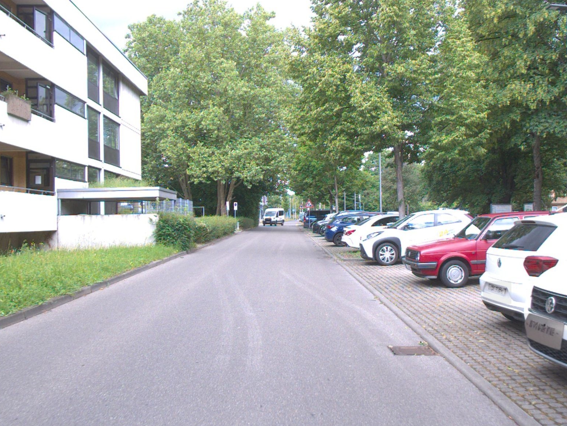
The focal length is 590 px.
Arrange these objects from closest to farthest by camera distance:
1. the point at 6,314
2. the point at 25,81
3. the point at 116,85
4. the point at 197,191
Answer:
the point at 6,314 → the point at 25,81 → the point at 116,85 → the point at 197,191

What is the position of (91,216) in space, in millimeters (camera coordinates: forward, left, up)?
(26887, 8666, -159)

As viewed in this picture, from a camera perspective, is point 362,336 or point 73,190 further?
point 73,190

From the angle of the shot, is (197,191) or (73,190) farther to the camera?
(197,191)

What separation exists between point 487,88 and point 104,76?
746 inches

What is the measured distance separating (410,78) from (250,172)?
34.8 m

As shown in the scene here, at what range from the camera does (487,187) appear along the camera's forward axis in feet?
134

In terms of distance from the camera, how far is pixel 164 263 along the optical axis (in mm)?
18835

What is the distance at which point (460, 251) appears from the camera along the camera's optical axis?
468 inches

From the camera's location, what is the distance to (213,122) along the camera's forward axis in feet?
174

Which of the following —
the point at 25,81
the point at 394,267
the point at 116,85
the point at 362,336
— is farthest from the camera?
the point at 116,85

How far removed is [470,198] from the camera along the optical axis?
4249 cm

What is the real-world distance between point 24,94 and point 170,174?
36103 mm

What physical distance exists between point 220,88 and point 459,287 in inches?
1764

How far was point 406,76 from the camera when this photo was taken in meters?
19.0

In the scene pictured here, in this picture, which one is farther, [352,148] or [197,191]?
[197,191]

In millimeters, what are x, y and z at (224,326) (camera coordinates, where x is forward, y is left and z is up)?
(8424, 834, -1529)

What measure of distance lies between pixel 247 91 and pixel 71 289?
44.0 m

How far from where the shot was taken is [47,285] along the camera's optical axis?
10.5 m

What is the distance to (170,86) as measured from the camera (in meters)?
54.0

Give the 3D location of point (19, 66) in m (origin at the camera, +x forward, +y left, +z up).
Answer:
(21.05, 9.32, 4.92)

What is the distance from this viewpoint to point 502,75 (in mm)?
23632

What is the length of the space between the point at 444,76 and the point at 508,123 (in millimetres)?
3721
